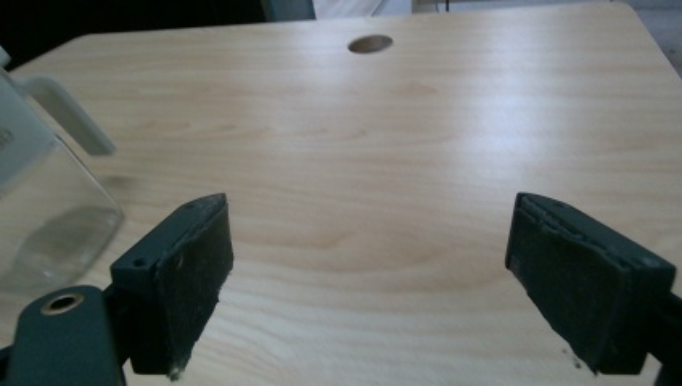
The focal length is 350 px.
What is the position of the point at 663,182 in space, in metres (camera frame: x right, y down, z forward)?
(0.177, -0.006, 0.190)

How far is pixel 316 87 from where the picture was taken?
33.0cm

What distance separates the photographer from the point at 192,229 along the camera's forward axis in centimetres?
7.7

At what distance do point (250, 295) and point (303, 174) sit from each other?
0.304ft

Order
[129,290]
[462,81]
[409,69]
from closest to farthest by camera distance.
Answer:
1. [129,290]
2. [462,81]
3. [409,69]

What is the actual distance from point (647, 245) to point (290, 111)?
0.841ft

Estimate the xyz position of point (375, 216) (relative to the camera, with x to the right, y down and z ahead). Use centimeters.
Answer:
(2.1, 1.4, 20.6)

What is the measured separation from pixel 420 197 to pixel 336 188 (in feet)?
0.175

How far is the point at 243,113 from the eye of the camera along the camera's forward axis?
319 millimetres

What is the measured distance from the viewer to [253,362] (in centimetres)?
15.7

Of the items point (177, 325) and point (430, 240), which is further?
point (430, 240)

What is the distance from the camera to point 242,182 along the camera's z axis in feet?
0.816

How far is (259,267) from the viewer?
0.193 m

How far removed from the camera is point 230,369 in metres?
0.156

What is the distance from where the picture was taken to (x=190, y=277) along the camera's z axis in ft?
0.241

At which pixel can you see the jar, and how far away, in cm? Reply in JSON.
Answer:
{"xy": [39, 217], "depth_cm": 24.0}

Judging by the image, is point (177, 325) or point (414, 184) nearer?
point (177, 325)

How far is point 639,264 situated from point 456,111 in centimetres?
22.4
